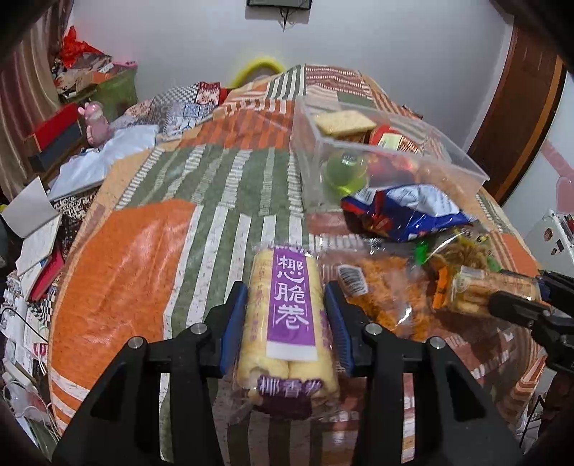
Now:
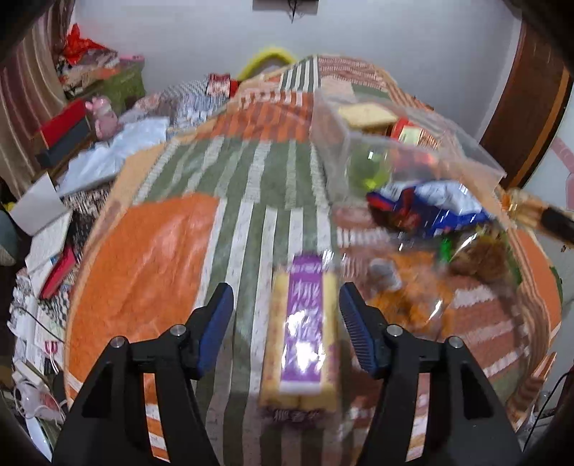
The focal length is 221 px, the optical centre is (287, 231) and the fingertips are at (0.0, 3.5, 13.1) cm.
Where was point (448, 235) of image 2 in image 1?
[423, 238]
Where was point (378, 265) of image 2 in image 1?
[345, 271]
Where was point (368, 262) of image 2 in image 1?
[336, 268]
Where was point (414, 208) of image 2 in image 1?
[386, 211]
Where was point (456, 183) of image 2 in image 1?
[432, 186]
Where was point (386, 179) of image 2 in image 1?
[363, 184]
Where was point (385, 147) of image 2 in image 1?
[361, 152]
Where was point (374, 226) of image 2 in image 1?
[348, 231]
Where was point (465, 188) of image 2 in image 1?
[441, 191]
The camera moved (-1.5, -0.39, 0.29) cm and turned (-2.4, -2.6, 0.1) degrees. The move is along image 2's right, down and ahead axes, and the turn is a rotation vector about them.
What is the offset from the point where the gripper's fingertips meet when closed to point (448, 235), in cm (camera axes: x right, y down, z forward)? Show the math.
Same point in image 1: (423, 238)
Lens distortion: too large to triangulate
Depth by eye: about 15.4 cm
Right of the camera: about 13.9 cm
Down from the camera: about 0.3 cm
Offset = (right, down, depth) - fingertips = (13.9, 0.3, 15.4) - (0.0, 3.5, 13.1) = (13.9, -3.2, 2.3) cm
Between the fingers? no
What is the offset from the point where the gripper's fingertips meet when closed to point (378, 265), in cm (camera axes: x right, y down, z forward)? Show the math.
Same point in image 1: (345, 271)
Lens distortion: too large to triangulate
Depth by eye: about 15.0 cm
Right of the camera: about 6.6 cm
Down from the camera: about 2.4 cm
Offset = (right, down, depth) - fingertips = (6.6, 2.4, 15.0) - (0.0, 3.5, 13.1) = (6.6, -1.1, 1.9) cm
Between the fingers? no
